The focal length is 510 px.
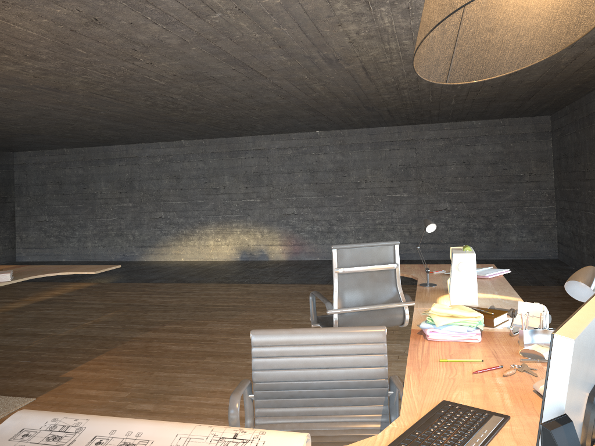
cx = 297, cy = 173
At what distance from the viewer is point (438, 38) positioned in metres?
1.22

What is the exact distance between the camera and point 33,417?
1422mm

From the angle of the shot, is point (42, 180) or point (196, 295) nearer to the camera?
point (196, 295)

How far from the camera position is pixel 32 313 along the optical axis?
241 inches

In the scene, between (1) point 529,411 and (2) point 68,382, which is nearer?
(1) point 529,411

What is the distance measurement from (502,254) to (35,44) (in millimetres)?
8410

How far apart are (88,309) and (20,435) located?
533 cm

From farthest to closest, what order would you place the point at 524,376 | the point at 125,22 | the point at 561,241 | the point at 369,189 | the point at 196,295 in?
the point at 369,189 > the point at 561,241 > the point at 196,295 > the point at 125,22 > the point at 524,376

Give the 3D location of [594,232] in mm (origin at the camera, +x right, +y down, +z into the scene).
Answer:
(4110, 823, 7106)

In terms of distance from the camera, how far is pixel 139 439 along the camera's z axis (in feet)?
4.23

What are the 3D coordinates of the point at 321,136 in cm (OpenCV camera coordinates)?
(49, -74, 1036)

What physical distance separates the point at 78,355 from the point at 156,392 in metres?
1.29

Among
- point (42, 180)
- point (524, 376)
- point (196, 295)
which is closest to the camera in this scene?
point (524, 376)

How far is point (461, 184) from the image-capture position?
9.67 m

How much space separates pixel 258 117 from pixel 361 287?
5.23m

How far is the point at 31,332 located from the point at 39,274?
1428mm

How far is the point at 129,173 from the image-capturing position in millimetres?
11447

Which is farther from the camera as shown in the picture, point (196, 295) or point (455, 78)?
point (196, 295)

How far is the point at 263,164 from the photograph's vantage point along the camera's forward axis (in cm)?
1066

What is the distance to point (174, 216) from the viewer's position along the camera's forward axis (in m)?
11.2

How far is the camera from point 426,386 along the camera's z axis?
61.9 inches

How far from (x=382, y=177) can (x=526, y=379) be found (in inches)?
335

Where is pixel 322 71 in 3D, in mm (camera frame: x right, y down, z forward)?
(250, -1009, 5067)
